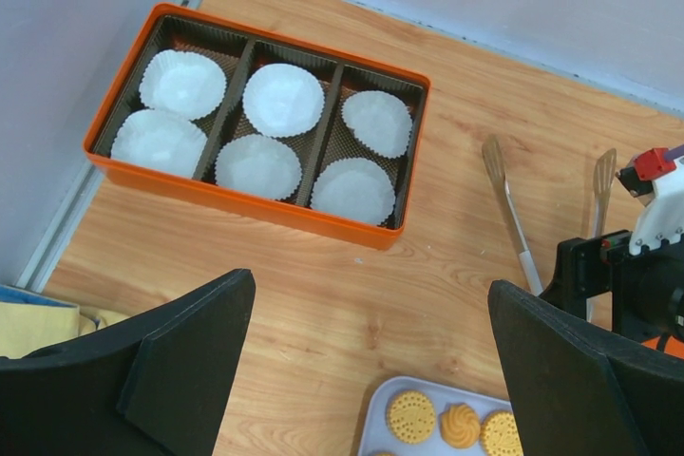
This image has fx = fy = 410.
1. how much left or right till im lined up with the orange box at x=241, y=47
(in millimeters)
Left by 158 mm.
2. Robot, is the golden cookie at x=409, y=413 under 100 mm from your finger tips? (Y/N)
N.
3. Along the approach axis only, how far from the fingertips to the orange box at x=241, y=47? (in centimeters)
About 38.6 cm.
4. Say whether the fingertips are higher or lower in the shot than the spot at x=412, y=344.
Higher.
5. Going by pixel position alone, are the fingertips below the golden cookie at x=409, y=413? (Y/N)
N.
